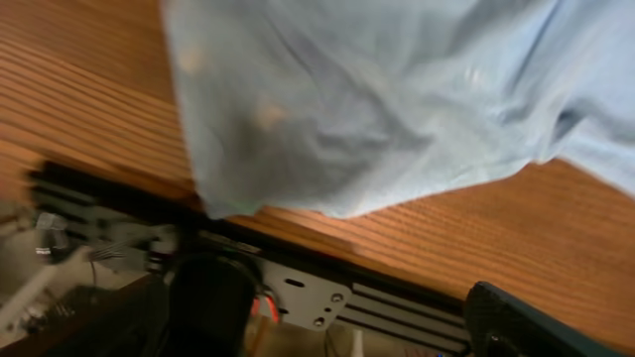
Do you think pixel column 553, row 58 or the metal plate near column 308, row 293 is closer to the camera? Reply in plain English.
Of pixel column 553, row 58 and the metal plate near column 308, row 293, nearest the camera position is pixel column 553, row 58.
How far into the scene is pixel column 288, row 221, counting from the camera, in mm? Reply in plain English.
From the viewpoint of this photo, pixel column 288, row 221 is 247 millimeters away.
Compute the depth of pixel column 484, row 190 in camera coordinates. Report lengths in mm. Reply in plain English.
From where the picture was taken, pixel column 484, row 190 is about 214 millimeters away.
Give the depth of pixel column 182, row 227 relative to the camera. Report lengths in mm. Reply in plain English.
The distance between the lens and pixel column 182, row 227 is 228 millimeters.
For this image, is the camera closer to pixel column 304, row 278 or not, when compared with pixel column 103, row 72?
no
